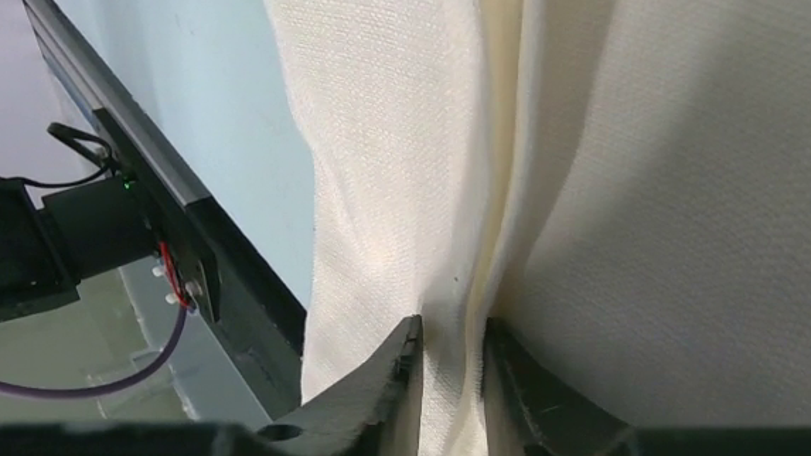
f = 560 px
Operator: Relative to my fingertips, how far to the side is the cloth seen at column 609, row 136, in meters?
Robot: right 0.028
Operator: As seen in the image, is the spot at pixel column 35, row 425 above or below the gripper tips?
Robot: below
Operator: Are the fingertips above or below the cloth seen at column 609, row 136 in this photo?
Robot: below
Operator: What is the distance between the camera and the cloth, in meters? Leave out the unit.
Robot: 0.096
